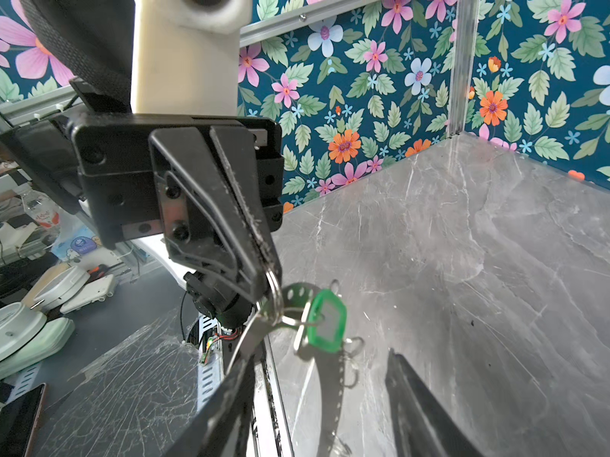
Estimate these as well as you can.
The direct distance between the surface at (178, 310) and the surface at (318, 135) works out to 52 centimetres.
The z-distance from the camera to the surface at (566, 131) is 53 centimetres.
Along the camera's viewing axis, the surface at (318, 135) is 70 centimetres out.
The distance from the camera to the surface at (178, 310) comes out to 56 centimetres.
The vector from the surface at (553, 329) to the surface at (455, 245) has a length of 18 centimetres.
